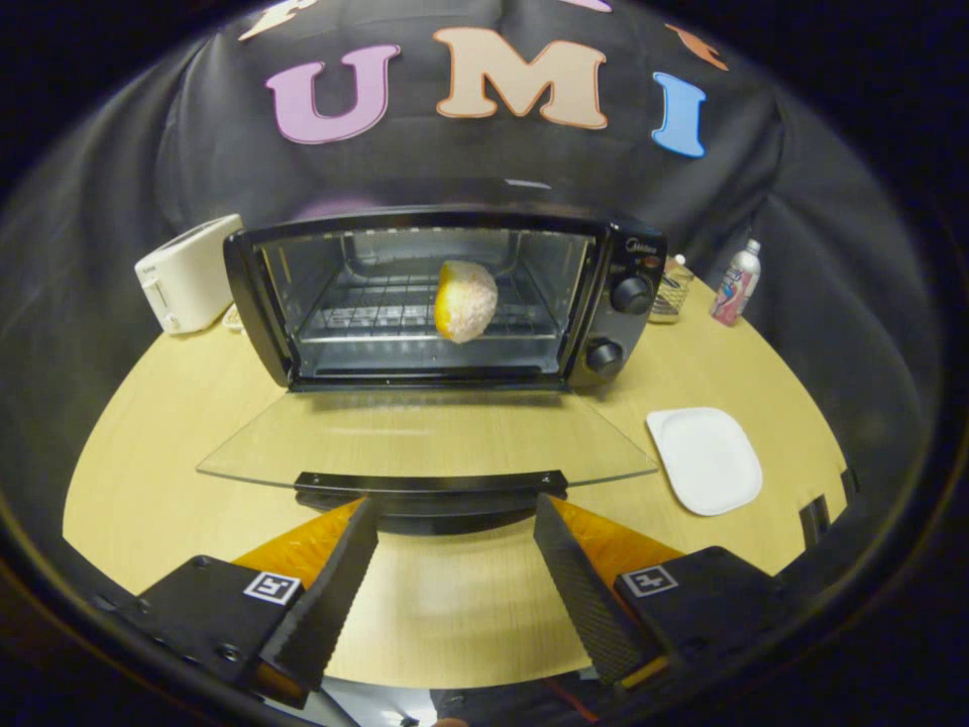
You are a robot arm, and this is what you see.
Do you know how wide the bread roll is, in centimeters? A rough figure will do.

5

Which has the larger depth value, the white plate or the white toaster?

white toaster

Can you tell how far the bread roll is from the camera, in centimeters? A rough figure will do.

24

